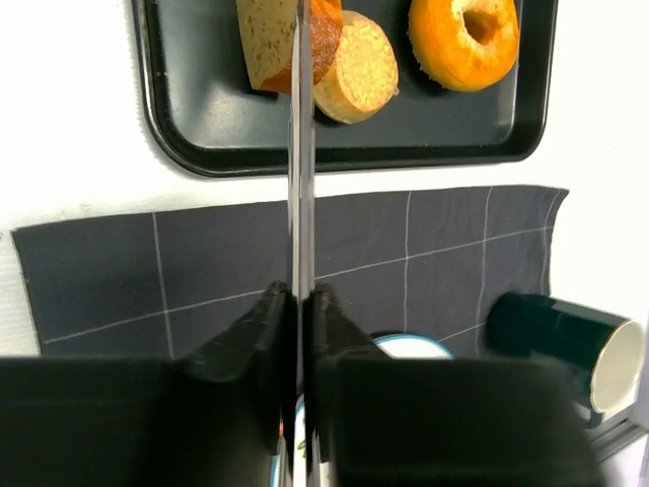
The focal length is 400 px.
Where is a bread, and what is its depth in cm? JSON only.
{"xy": [269, 35], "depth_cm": 20.7}
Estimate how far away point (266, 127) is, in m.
0.259
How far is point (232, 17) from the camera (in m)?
0.236
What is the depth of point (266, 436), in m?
0.091
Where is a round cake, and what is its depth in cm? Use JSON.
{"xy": [355, 71], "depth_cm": 24.3}
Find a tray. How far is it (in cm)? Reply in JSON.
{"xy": [204, 137], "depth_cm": 24.1}
